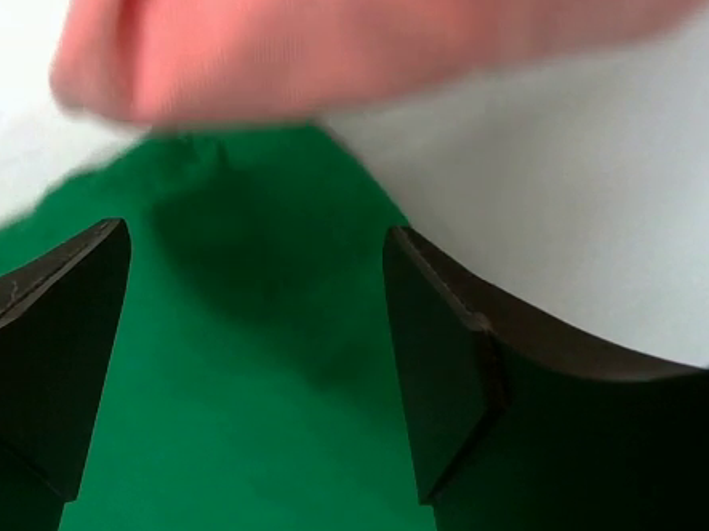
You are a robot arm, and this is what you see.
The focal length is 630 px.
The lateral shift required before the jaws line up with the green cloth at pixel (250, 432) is 0.3 cm left.
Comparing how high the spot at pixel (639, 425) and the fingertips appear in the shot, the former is lower.
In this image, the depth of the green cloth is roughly 19.6 cm.
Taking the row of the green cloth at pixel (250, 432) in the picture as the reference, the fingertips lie above it.
